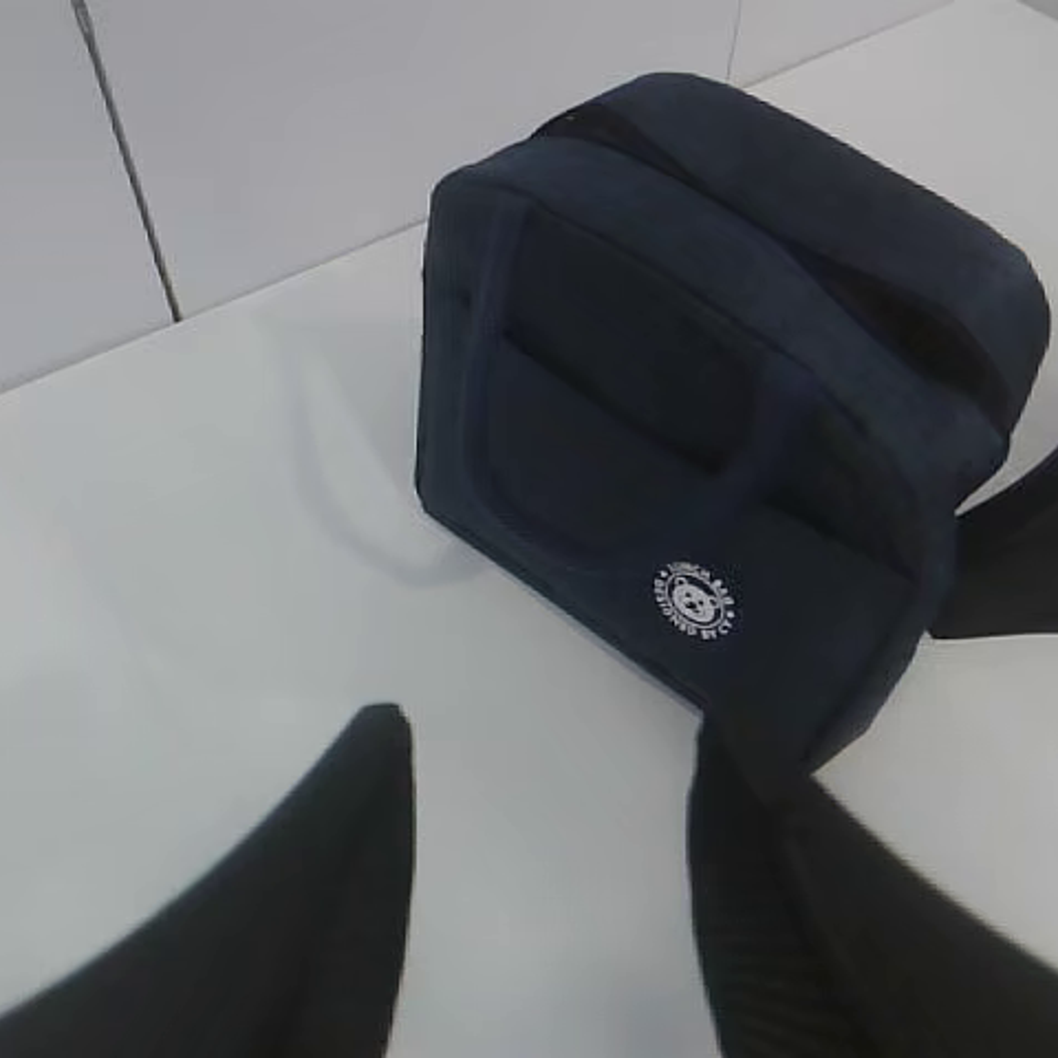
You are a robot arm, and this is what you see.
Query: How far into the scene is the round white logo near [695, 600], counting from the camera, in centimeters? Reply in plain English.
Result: Relative to the camera, the round white logo near [695, 600] sits at a depth of 41.1 centimeters.
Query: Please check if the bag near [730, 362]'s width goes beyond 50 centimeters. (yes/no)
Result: no
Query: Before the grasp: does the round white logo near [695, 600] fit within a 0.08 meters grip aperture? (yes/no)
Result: yes
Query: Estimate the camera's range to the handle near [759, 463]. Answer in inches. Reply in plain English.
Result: Along the camera's viewing axis, the handle near [759, 463] is 13.7 inches out.
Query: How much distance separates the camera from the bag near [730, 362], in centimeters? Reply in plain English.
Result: The range from the camera to the bag near [730, 362] is 33.4 centimeters.
